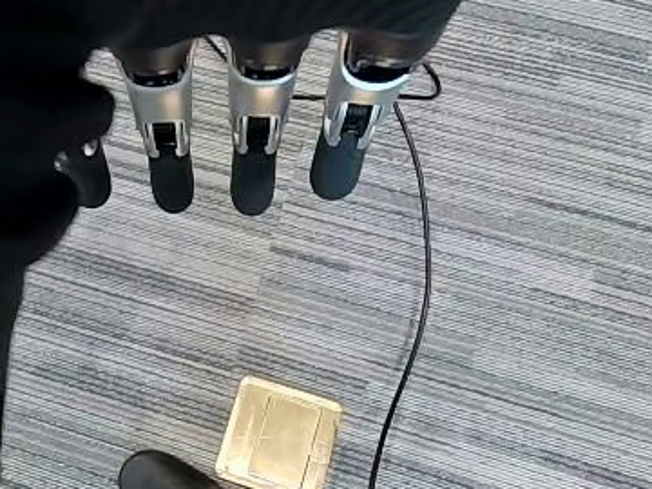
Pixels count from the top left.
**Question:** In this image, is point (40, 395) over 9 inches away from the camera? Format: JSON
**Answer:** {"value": true}

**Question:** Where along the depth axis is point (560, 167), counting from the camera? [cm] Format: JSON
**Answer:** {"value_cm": 73.6}

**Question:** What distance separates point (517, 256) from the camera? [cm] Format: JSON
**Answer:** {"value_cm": 69.1}

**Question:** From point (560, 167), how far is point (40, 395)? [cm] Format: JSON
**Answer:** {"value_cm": 62.7}

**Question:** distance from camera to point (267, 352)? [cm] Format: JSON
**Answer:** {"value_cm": 60.7}

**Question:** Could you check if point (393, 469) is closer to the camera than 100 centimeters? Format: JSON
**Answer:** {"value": true}

